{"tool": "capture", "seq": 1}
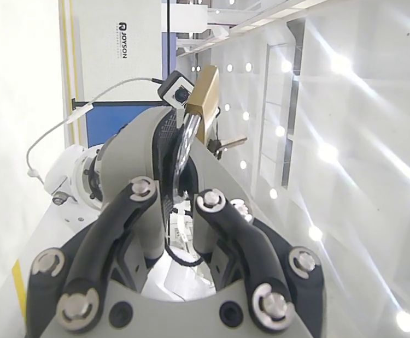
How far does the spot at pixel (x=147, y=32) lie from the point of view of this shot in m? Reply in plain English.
Roughly 2.8 m.

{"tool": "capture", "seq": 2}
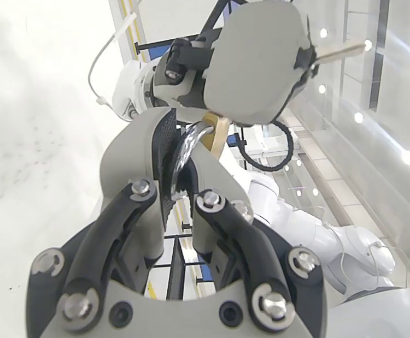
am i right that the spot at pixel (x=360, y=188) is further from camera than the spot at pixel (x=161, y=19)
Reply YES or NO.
YES

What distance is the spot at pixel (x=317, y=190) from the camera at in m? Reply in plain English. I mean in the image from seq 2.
I'd estimate 6.4 m.

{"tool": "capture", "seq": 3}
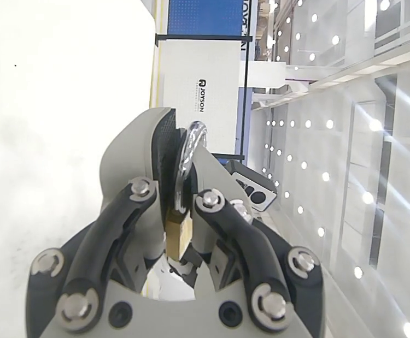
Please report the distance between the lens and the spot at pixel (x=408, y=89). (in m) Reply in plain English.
5.2 m, roughly.

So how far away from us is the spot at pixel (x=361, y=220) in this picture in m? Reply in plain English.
Looks like 6.2 m.

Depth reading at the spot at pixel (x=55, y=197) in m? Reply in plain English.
Roughly 0.3 m.

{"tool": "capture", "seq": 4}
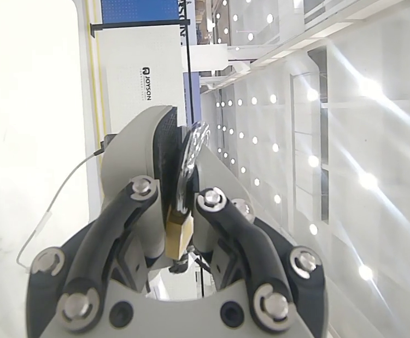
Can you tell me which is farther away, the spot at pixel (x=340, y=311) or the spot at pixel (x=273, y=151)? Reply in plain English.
The spot at pixel (x=273, y=151) is further away.

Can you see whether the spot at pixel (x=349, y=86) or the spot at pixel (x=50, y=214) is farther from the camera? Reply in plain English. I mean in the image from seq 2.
Looks like the spot at pixel (x=349, y=86).

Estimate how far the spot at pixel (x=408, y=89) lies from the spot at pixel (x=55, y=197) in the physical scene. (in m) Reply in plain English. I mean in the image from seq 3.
The distance is about 6.7 m.

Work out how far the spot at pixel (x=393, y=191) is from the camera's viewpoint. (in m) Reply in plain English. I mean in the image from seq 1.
About 4.6 m.

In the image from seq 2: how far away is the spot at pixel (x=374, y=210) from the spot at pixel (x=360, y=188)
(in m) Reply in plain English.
Around 0.6 m, point to point.

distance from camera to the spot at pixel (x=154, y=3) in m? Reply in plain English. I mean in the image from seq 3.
The camera is 2.8 m from the spot at pixel (x=154, y=3).

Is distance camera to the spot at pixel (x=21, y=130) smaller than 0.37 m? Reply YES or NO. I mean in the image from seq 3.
YES

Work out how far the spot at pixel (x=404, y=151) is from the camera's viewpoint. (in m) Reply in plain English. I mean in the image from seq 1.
About 4.3 m.

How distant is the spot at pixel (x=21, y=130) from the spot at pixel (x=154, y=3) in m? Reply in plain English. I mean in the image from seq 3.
About 3.2 m apart.

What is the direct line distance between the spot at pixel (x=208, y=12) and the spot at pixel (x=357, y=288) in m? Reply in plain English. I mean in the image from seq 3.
Just about 6.6 m.

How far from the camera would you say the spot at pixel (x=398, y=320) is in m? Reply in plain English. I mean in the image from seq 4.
Roughly 5.4 m.

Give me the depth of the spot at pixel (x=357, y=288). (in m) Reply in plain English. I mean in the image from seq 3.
Depth: 6.3 m.

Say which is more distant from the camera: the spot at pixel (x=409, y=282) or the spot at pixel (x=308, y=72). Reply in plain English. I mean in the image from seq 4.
The spot at pixel (x=308, y=72), I'd say.

